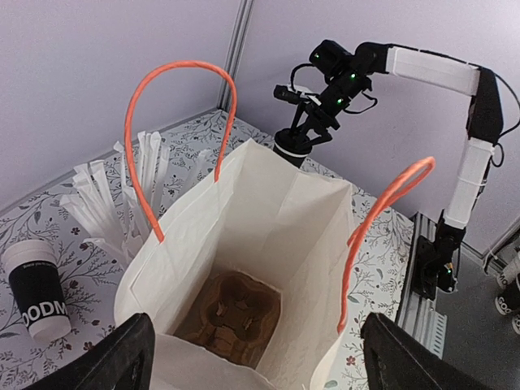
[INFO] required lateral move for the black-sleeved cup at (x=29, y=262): left
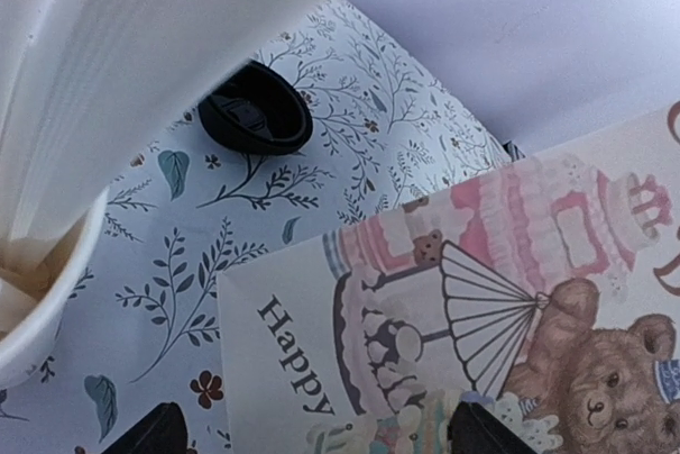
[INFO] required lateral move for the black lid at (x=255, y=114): left
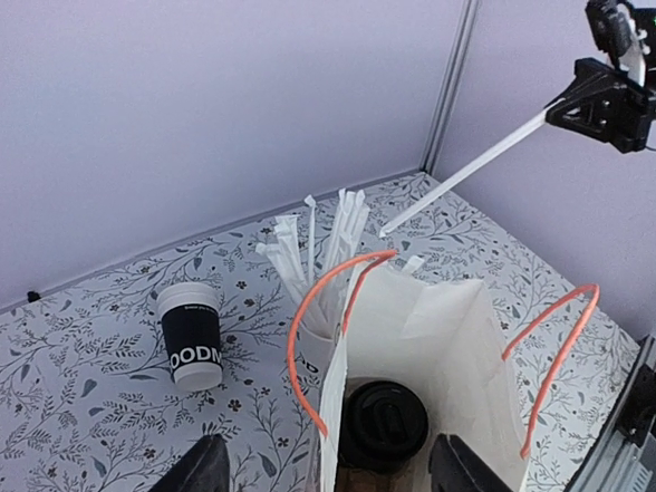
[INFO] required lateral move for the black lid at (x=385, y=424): right
